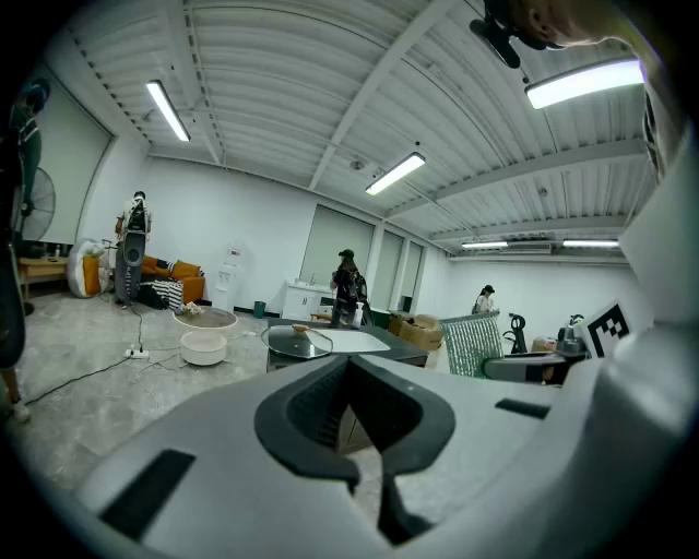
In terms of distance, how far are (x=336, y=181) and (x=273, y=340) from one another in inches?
125.03

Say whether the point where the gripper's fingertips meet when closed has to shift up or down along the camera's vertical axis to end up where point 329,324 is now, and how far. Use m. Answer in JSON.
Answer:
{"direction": "down", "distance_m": 0.254}

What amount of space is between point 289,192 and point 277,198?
27.6cm

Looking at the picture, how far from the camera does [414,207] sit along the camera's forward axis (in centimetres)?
302.8

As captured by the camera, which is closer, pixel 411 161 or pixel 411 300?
pixel 411 161

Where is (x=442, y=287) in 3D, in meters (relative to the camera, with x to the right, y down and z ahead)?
(3.170, 0.383, 5.033)

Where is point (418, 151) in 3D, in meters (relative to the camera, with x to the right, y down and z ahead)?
(0.943, -1.660, 1.773)

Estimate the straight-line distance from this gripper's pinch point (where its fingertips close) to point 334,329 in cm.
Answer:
89.5

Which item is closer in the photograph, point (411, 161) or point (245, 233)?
point (411, 161)

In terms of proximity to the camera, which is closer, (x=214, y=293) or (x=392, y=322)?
(x=214, y=293)

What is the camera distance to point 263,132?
1.776m

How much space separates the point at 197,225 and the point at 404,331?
4565 millimetres

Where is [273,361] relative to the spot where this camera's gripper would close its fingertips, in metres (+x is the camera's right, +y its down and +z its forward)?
(-0.240, 0.216, 0.348)

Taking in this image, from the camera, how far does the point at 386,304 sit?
4387mm

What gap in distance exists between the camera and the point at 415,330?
2993 mm

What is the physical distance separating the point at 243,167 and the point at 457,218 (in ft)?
14.146

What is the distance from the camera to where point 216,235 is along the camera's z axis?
254.8 centimetres

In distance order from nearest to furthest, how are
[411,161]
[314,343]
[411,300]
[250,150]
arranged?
[314,343] < [411,161] < [250,150] < [411,300]

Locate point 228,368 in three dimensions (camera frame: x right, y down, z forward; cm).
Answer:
(-111.0, 86.5, 122.5)

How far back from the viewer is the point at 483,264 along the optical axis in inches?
160.73

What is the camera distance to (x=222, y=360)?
128.5 centimetres

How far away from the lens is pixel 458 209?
112.25 inches

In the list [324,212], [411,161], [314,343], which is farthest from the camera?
[324,212]

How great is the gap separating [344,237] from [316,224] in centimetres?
72.2

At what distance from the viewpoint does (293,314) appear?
111.21 inches

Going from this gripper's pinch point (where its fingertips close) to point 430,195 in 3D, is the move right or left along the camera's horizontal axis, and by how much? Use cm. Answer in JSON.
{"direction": "right", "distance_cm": 148.6}

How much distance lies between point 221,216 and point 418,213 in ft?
13.591
